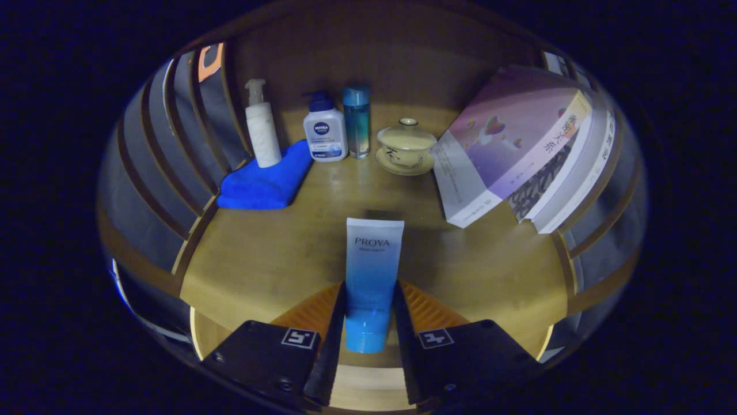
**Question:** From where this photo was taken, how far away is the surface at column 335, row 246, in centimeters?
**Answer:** 18.4 cm.

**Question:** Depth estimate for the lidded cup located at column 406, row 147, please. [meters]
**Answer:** Estimated at 0.206 m.

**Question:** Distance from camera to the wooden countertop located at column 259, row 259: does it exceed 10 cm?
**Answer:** Yep.

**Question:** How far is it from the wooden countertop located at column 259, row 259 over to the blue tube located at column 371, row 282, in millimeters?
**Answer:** They're about 128 mm apart.

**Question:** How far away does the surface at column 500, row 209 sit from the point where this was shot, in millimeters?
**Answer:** 221 mm, roughly.

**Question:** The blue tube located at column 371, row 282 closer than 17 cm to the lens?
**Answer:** Yep.

